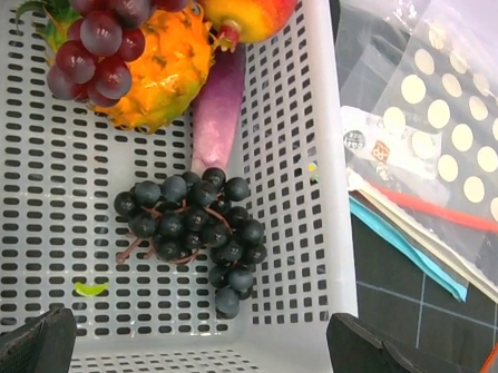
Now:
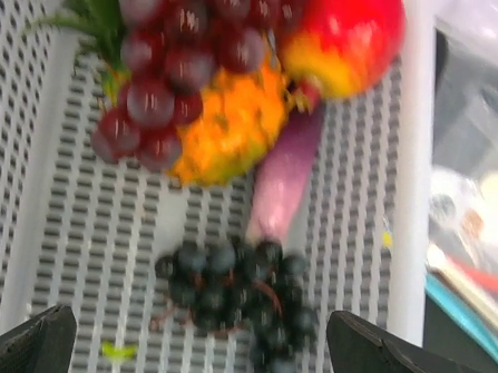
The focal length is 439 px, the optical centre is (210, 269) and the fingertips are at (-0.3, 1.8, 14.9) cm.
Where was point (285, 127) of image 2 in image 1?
[213, 68]
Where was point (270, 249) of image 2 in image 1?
[214, 178]
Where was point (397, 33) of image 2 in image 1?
out of view
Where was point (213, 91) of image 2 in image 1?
[150, 31]
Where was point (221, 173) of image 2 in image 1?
[163, 112]
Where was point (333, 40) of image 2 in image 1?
out of view
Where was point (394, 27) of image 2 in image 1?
out of view
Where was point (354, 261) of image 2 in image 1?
[288, 188]
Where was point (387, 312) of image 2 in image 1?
[322, 231]
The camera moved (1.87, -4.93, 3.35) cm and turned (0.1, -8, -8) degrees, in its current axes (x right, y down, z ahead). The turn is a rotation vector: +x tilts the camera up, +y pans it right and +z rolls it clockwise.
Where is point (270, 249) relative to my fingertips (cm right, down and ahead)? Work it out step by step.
In image 1: (214, 178)
Lens distortion: small
With the camera's turn undone = (214, 178) rotated by (-0.1, 8, 8) degrees = (288, 183)
Parallax in y = 183 - 249 = -66 px
Pixels from centre = 183 - 269 = -86 px
Depth = (focal length * move down - pixels from centre * move ahead) / parallax = (439 * (-4.93) - (-86) * 3.35) / (-66) = (-2164.27 - (-288.1)) / (-66) = -1876.17 / (-66) = 28.4 cm
Right of the camera = (x - centre x) * depth / focal length = (270 - 210) * 28.4 / 439 = 3.9 cm
Down from the camera = (y - centre y) * depth / focal length = (249 - 269) * 28.4 / 439 = -1.3 cm
Offset = (right, down, depth) - fingertips = (3.9, -1.3, 28.4) - (-0.3, 1.8, 14.9) = (4.2, -3.1, 13.5) cm
Between the fingers? no
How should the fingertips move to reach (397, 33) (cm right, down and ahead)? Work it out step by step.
In image 1: out of view, so can't triangulate
Estimated depth ≈ 24.8 cm
Right of the camera ≈ 10.7 cm
Down from the camera ≈ -13.5 cm
Offset = (right, down, depth) - fingertips = (10.7, -13.5, 24.8) - (-0.3, 1.8, 14.9) = (11.0, -15.3, 9.9) cm
Between the fingers? no
